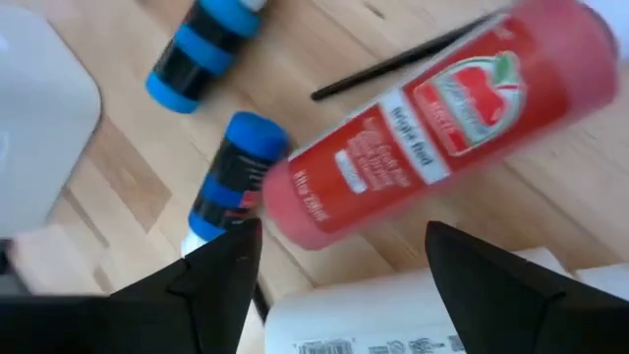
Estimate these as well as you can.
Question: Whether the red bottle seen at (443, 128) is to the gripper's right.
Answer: yes

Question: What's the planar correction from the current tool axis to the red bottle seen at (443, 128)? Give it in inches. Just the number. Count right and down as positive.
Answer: [1.4, -1.3]

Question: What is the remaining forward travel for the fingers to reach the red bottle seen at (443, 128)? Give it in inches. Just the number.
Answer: 0.7

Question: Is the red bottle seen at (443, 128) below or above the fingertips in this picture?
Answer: above

